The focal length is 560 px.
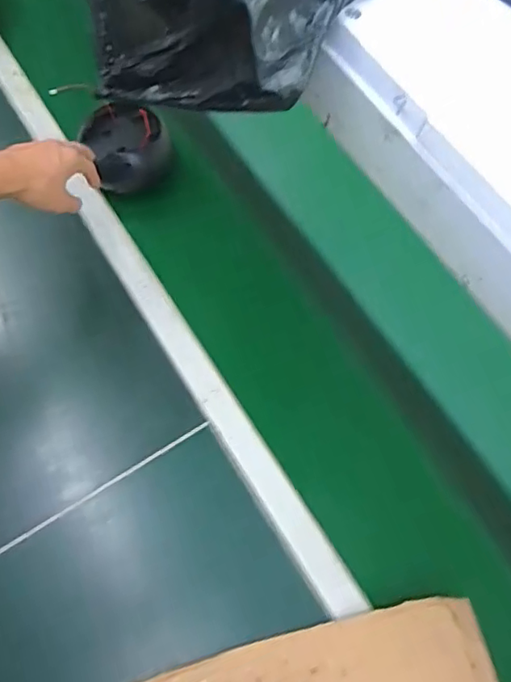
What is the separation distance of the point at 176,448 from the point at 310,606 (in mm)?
217

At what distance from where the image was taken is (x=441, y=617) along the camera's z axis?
2.042 feet

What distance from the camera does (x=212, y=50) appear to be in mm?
261

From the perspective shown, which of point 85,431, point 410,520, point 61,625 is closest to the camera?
point 61,625

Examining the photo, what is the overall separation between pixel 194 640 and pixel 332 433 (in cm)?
34.2

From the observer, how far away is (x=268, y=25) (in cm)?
23.6

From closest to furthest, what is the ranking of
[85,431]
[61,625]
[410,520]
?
[61,625] → [85,431] → [410,520]

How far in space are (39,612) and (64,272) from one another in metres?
0.377

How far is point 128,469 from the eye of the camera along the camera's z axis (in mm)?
645

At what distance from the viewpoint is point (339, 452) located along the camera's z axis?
0.838 metres

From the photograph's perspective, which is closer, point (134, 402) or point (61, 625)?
point (61, 625)

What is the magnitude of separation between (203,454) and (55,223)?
1.106ft

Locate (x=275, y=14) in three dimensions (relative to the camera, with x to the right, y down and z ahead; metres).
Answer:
(0.009, -0.145, 0.235)

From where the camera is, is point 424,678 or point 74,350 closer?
point 424,678

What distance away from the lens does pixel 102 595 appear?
23.75 inches

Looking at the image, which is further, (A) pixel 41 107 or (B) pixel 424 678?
(A) pixel 41 107

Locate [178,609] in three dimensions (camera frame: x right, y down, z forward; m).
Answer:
(-0.081, 0.277, 0.609)

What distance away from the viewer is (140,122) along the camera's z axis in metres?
0.747

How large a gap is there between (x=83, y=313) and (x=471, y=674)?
580 millimetres

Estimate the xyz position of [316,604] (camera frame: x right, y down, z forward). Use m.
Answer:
(0.063, 0.274, 0.619)

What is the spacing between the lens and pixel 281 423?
0.856 metres

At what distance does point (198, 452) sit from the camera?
0.656 meters

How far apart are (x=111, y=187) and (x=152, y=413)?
323mm
